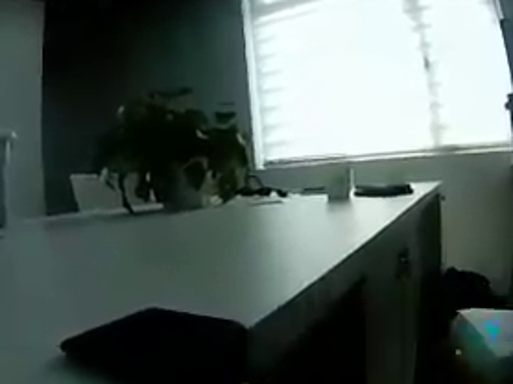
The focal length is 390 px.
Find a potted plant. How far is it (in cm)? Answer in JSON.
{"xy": [176, 152], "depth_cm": 96.9}
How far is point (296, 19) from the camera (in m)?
2.50
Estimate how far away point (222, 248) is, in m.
0.34
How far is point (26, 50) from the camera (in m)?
2.88
